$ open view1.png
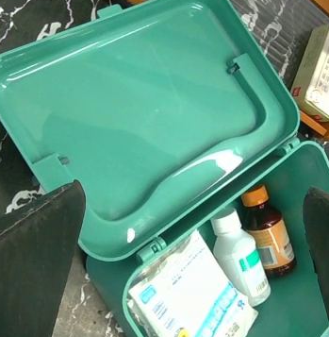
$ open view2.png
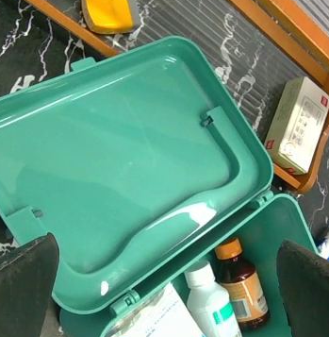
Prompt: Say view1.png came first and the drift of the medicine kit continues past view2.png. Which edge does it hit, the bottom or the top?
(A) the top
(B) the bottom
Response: B

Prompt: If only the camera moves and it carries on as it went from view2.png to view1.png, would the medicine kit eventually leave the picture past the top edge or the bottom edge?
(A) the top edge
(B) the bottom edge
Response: A

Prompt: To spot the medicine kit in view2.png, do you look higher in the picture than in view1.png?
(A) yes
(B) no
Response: B

